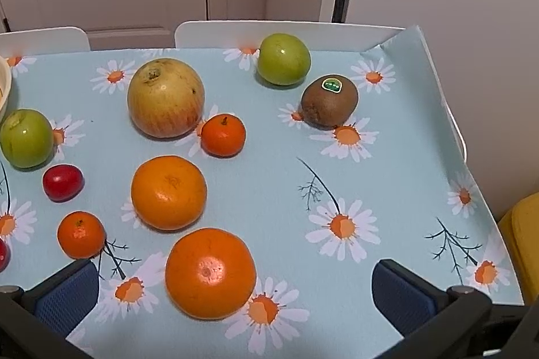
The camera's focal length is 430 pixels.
> If this photo were rotated 90 degrees counterclockwise, would the green apple @ 282,59 be above or below the big yellow-red apple @ 165,99?
above
> A tray lid slides in from the camera's right side. Which is hidden last: the small mandarin @ 222,135 or the fuzzy oval kiwi @ 330,101?
the small mandarin
> If something is placed just left of the big yellow-red apple @ 165,99 in the picture, is it on the side of the big yellow-red apple @ 165,99 that faces the fuzzy oval kiwi @ 330,101?
no
> If this photo were turned upside down, which would then appear lower in it: the green apple @ 282,59 or the small mandarin @ 222,135?
the green apple
